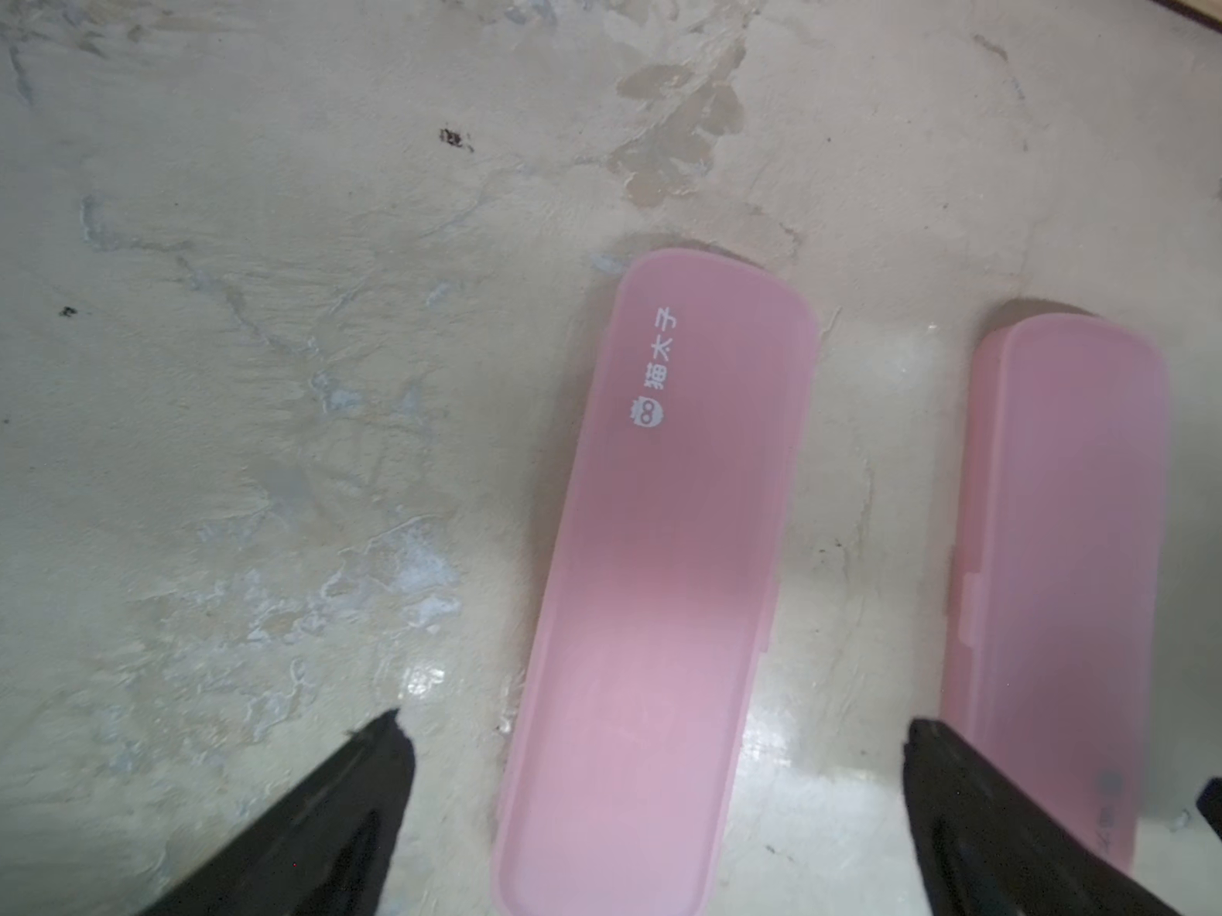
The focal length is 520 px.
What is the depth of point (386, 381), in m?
0.178
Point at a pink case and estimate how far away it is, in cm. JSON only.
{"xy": [658, 604], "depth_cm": 17.0}
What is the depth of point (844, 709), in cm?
19.8
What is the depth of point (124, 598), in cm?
16.4
